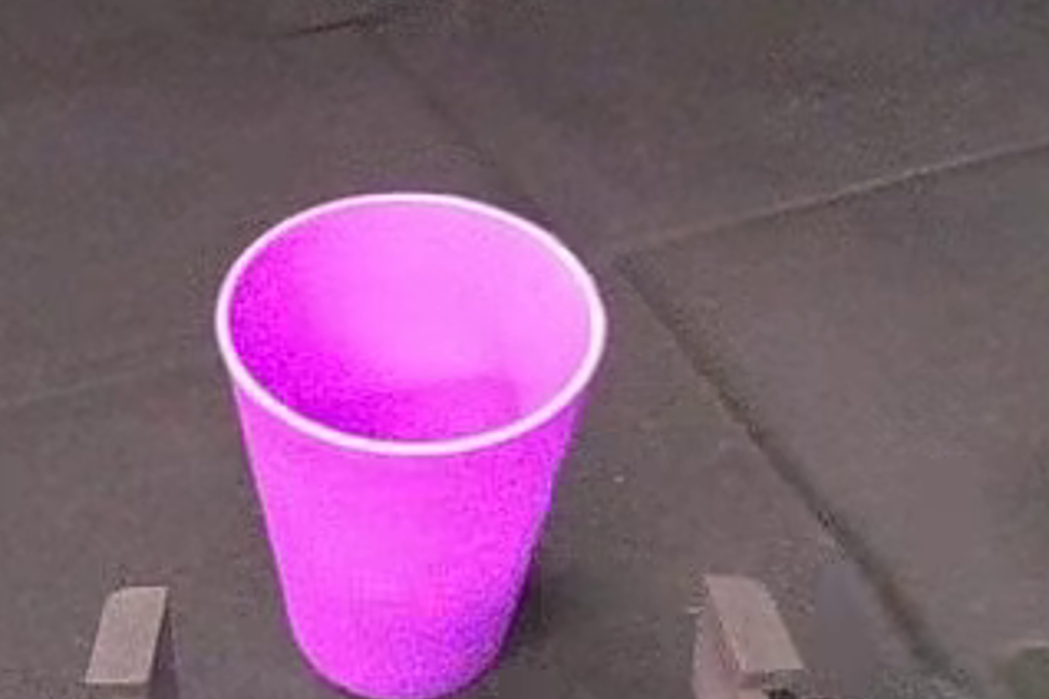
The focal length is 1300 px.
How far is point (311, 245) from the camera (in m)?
0.24
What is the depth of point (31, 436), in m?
0.30
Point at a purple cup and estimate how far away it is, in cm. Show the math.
Position in the image: (410, 341)
Edge pixels: (301, 652), (452, 198)
Apparent size = sqrt((452 - 301)**2 + (652 - 198)**2) = 478 px
Actual size ~ 9.1 cm
Distance from the camera = focal length * actual size / apparent size = 1300 * 9.1 / 478 = 24.7 cm
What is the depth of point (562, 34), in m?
0.45
